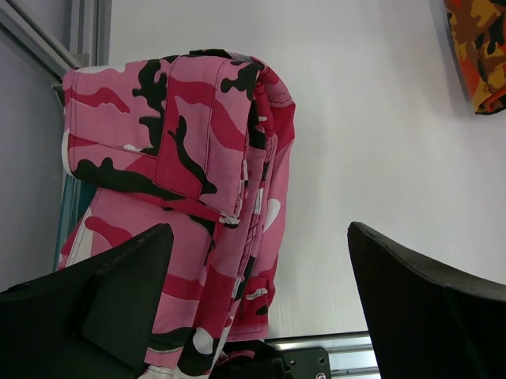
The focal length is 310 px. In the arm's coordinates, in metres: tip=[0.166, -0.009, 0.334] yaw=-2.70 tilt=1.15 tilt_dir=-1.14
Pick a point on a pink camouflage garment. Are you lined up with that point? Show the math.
Pink camouflage garment: pixel (182, 138)
Spot straight below the gripper: (258, 256)
Offset right in the picture: about -0.080 m
Offset up in the picture: about 0.120 m
Picture right, in the arm's axes = (cos(yaw), sin(yaw)) = (cos(-2.70), sin(-2.70)) = (-0.904, -0.427)
Picture up, in the arm's axes = (-sin(yaw), cos(yaw)) = (0.427, -0.904)
Move = offset right * picture right + offset up * picture up = -0.080 * (-0.904, -0.427) + 0.120 * (0.427, -0.904) = (0.124, -0.074) m
Target = tip + move = (0.166, -0.009) + (0.124, -0.074) = (0.290, -0.083) m
Distance to move = sqrt(0.124^2 + (-0.074)^2) = 0.144 m
Lined up (within 0.02 m)? 0.144 >= 0.02, so no
